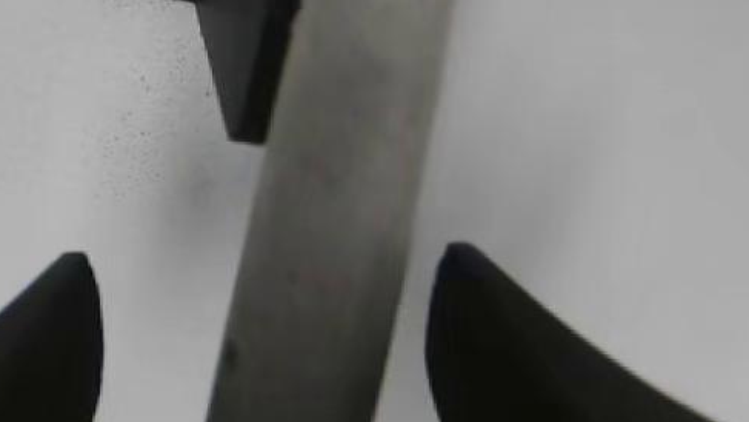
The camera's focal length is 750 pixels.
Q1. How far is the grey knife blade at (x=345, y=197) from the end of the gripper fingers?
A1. ~4.9 centimeters

